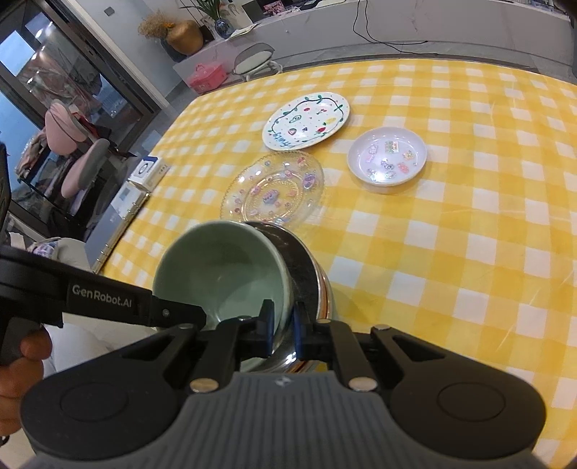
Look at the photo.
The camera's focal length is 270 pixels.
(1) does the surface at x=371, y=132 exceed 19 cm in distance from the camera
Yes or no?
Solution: yes
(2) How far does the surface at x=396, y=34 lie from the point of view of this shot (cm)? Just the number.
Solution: 111.5
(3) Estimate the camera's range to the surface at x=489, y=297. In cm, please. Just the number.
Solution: 18.0
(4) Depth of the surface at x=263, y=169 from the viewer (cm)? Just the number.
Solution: 38.0
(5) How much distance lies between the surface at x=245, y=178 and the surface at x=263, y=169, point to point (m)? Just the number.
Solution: 0.029
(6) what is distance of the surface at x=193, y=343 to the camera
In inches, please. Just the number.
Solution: 3.2
